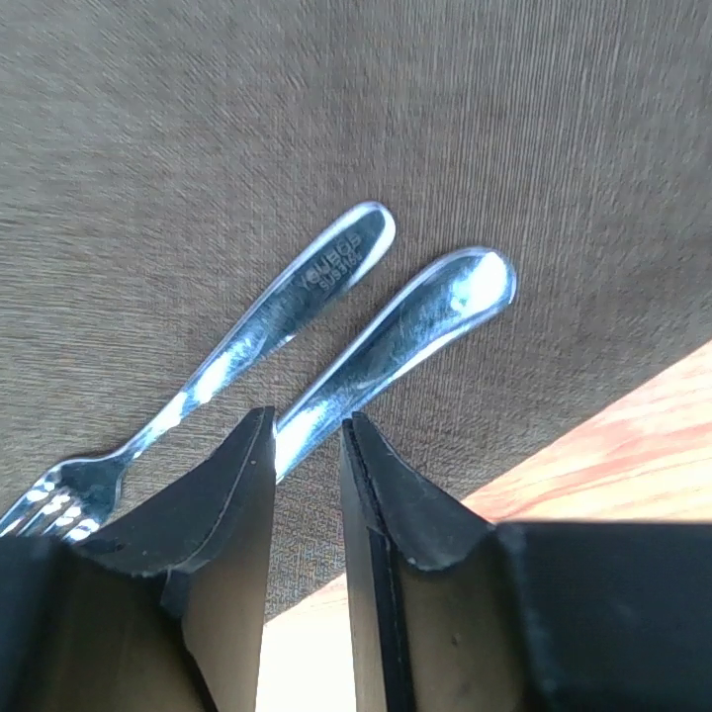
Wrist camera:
Operator: Is the closest approach of the TCP's axis to the slim silver metal utensil at column 459, row 293 within 2 in?
Robot: yes
Operator: Whether the fork at column 63, row 507 is to the gripper's right.
Robot: no
